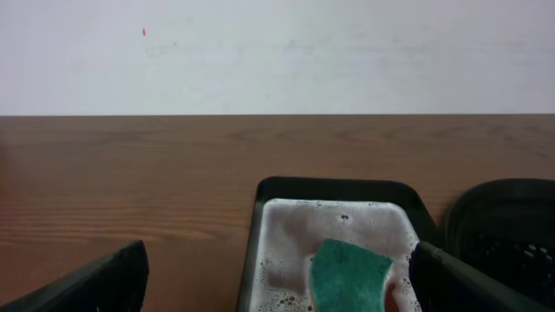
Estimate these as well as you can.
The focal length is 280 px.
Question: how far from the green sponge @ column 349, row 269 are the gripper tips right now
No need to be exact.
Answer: Approximately 0.17m.

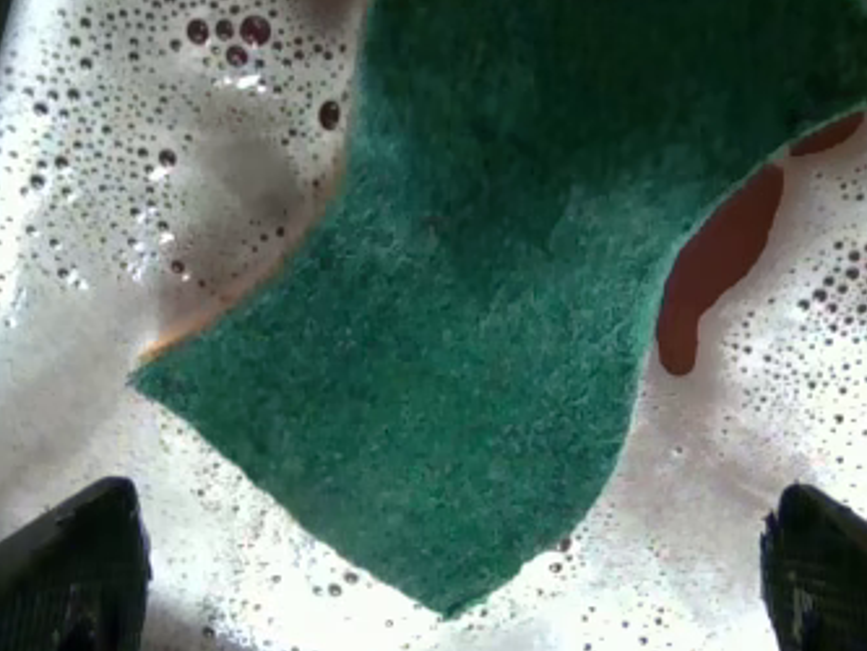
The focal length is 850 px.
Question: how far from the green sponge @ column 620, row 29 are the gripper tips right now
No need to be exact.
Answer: Approximately 0.07m.

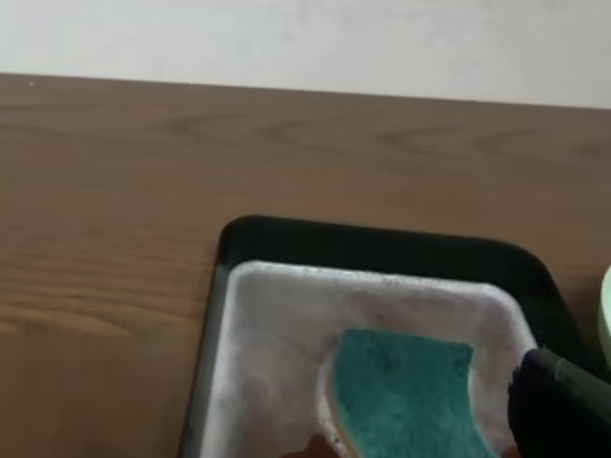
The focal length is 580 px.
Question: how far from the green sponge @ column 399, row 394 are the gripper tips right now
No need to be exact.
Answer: Approximately 0.19m.

